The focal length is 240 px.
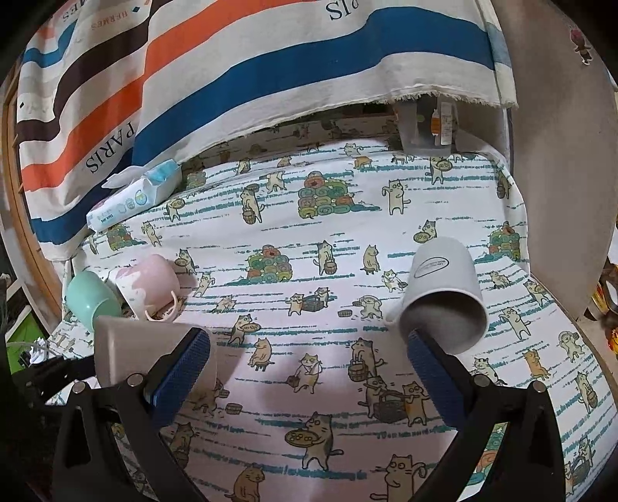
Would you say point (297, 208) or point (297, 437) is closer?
point (297, 437)

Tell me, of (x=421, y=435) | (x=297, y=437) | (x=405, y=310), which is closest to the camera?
(x=421, y=435)

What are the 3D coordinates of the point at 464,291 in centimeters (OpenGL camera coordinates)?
(11.8, -2.3, -15.1)

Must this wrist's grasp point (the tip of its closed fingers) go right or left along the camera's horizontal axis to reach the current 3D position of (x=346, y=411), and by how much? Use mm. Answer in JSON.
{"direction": "right", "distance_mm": 29}

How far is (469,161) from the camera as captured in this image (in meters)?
0.264

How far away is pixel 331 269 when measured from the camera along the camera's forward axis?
1.138 feet

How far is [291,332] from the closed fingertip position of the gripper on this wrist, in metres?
0.138

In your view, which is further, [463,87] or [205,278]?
[205,278]

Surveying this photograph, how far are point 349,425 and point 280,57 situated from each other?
1.379ft

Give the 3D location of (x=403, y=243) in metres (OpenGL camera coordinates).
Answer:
(0.140, 0.025, -0.329)

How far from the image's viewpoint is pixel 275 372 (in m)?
0.211

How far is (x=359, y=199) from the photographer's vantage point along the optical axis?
0.307 meters

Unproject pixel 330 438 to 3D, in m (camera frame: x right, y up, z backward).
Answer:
(0.017, -0.136, -0.144)

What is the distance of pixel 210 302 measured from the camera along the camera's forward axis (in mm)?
334

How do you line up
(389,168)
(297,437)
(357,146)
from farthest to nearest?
(357,146)
(389,168)
(297,437)

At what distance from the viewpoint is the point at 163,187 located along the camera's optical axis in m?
0.330

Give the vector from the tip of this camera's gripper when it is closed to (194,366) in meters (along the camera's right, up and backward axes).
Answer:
(-0.052, -0.011, 0.040)

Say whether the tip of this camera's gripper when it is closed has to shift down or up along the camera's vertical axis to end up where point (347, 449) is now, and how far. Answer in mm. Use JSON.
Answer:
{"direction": "down", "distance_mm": 103}

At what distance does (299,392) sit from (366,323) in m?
0.105

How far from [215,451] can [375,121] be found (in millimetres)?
533

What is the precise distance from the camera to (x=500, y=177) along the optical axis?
10.36 inches

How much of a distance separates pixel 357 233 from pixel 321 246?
5.5 cm

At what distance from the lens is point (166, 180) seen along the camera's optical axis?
1.111 ft

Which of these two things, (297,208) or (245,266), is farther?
(245,266)

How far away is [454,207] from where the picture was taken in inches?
11.71

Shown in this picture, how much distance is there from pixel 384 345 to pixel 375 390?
52 mm

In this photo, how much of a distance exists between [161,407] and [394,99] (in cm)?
31.3
